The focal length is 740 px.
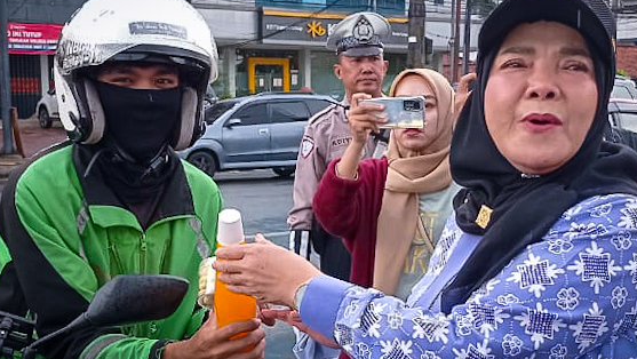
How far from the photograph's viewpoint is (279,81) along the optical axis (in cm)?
3359

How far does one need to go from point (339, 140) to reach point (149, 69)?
2.08 meters

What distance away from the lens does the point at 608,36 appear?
1.41m

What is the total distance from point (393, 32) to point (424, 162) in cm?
3338

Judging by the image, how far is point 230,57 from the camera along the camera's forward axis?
1241 inches

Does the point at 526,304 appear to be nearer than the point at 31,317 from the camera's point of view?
Yes

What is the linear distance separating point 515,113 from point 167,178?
3.36 ft

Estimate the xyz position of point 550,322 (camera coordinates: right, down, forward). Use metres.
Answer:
(0.39, 0.24, 1.22)

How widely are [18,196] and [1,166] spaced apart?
1419cm

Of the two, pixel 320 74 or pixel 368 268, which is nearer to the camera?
pixel 368 268

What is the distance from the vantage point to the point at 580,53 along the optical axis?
1405mm

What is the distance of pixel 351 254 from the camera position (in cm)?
309

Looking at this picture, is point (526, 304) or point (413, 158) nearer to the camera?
point (526, 304)

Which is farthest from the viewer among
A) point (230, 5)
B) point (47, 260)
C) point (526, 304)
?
point (230, 5)

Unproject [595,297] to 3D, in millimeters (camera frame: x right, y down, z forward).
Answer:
(460, 197, 1221)

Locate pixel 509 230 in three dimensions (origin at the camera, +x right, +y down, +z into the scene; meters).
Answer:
(0.35, 0.09, 1.33)

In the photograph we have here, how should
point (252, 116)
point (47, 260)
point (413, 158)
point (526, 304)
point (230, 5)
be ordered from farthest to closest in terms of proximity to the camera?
point (230, 5), point (252, 116), point (413, 158), point (47, 260), point (526, 304)

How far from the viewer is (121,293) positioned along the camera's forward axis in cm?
139

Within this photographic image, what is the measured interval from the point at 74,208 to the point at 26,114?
25411 millimetres

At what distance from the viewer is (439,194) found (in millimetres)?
2967

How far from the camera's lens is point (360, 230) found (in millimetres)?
2971

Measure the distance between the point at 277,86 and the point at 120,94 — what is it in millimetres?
31786

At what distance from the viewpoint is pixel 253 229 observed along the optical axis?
8751 mm
